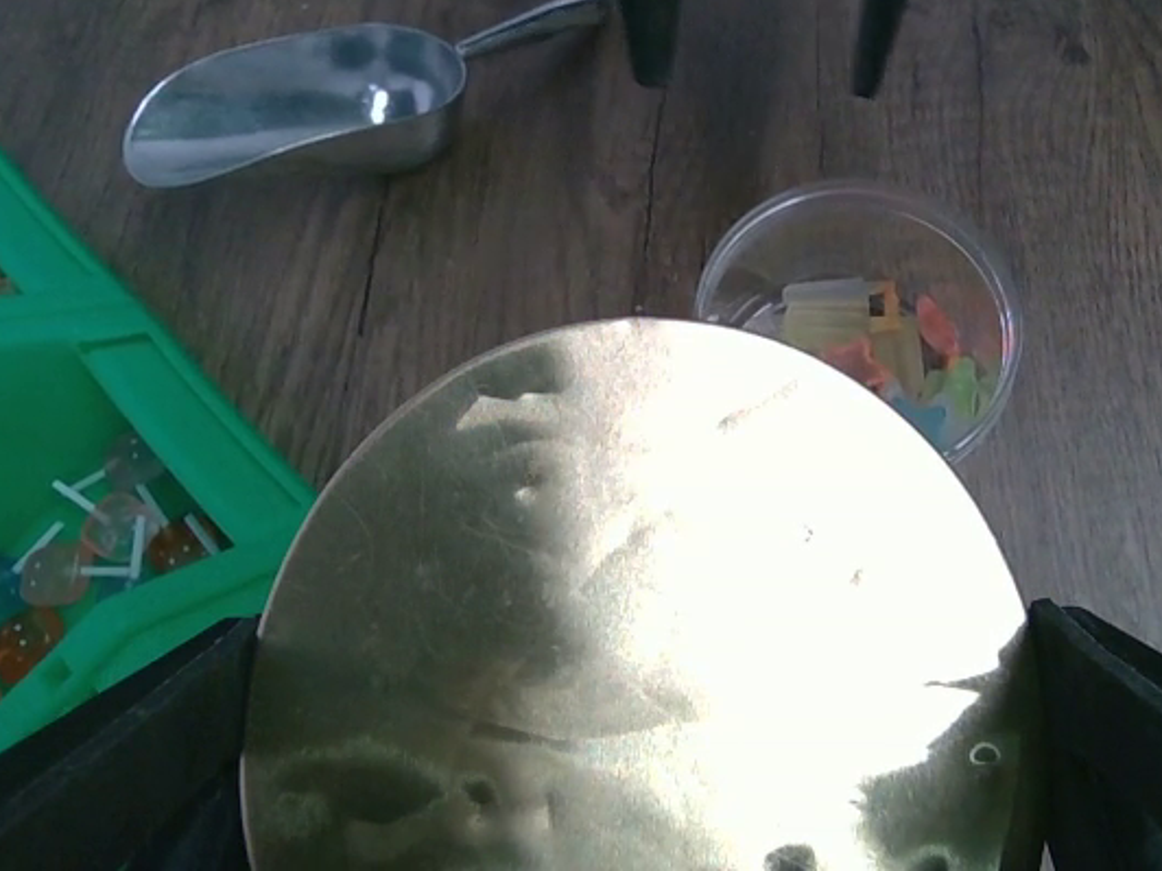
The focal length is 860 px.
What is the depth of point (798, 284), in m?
0.288
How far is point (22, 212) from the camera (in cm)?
30.7
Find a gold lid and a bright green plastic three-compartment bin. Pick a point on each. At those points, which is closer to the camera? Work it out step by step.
Gold lid: pixel (643, 599), depth ≈ 8.8 cm
Bright green plastic three-compartment bin: pixel (60, 367), depth ≈ 26.5 cm
Comparison: 8.8 < 26.5
Closer: gold lid
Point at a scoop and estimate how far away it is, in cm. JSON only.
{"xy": [361, 97], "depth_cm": 31.6}
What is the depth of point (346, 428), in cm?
29.4
